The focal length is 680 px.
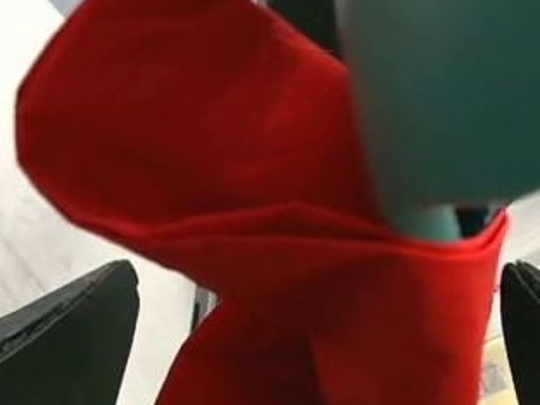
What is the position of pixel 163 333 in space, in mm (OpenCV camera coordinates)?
(-83, 103, 549)

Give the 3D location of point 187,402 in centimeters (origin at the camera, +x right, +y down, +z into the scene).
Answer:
(-1.2, 3.0, 10.4)

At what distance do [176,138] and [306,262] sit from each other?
0.049 feet

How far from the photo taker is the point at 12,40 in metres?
0.57

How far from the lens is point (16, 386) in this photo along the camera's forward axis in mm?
99

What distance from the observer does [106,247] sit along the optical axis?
54.2 centimetres

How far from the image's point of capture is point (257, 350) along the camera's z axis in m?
0.10

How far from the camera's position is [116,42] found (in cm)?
5.6

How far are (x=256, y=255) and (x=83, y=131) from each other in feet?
0.06

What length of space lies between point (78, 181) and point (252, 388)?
56 mm

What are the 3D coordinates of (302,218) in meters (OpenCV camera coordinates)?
(0.003, 0.001, 0.056)

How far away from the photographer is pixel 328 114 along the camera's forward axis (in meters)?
0.06

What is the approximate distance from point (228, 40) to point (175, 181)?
0.041 feet

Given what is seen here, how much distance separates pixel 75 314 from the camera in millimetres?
118

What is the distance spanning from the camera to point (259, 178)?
58 millimetres

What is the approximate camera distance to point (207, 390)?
10.3 cm
